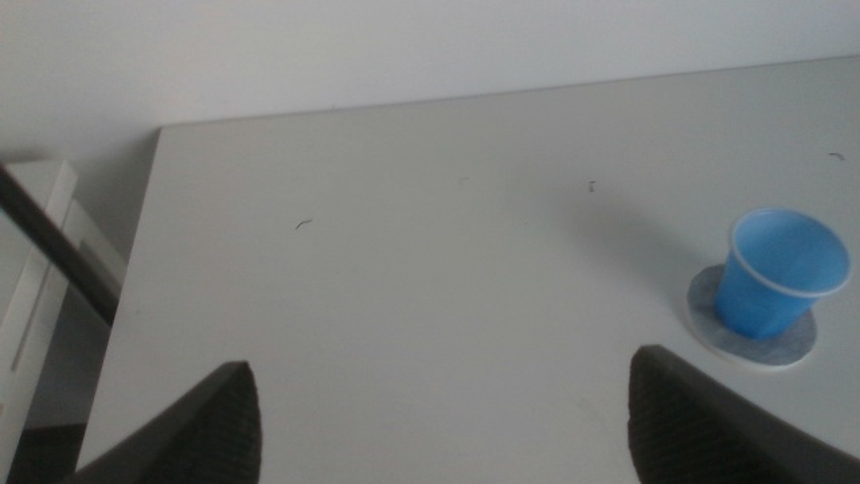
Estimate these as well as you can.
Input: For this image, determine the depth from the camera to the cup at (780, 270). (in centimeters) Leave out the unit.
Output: 40.4
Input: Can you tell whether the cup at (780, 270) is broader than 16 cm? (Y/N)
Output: N
